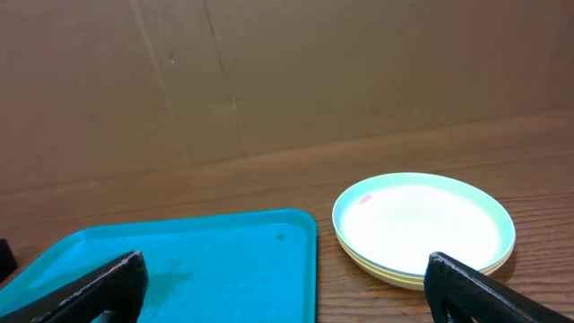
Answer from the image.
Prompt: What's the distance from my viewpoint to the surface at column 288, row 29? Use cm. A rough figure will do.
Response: Around 54 cm.

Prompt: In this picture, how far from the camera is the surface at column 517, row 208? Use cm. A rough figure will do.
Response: Around 34 cm.

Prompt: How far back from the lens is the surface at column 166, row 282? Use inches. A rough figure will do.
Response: Around 14 in.

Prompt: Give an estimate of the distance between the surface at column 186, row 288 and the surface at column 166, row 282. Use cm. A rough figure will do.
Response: Around 3 cm.

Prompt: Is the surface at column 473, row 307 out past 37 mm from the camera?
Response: Yes.

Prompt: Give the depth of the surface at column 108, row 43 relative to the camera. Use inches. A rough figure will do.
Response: Around 23 in.

